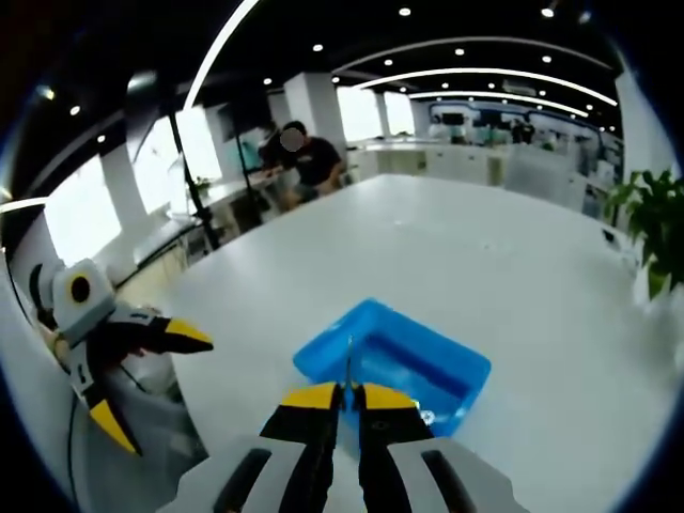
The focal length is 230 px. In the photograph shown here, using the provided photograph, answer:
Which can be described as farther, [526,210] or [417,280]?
[526,210]

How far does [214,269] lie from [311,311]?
37.1 centimetres

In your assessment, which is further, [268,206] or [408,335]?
[268,206]

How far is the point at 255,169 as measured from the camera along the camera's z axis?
5.311ft

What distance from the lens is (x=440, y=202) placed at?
0.673 meters

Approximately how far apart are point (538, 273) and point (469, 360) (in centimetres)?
29.8

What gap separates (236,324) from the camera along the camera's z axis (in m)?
0.357

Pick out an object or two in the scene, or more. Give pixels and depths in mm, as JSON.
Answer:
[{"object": "blue container", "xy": [398, 359], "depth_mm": 255}]

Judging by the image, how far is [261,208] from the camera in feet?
7.082

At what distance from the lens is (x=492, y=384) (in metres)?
0.197

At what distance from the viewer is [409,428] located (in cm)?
6.2

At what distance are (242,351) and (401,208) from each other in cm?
58.4

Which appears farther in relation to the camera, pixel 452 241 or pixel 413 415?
pixel 452 241

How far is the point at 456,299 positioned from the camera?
0.321m

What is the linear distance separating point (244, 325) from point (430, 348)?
0.294 metres

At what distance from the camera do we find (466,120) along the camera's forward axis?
3799 millimetres

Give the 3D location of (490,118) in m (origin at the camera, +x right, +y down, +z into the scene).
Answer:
(3.207, -3.477, 3.349)

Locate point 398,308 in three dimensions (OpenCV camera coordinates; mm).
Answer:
(79, 51, 330)
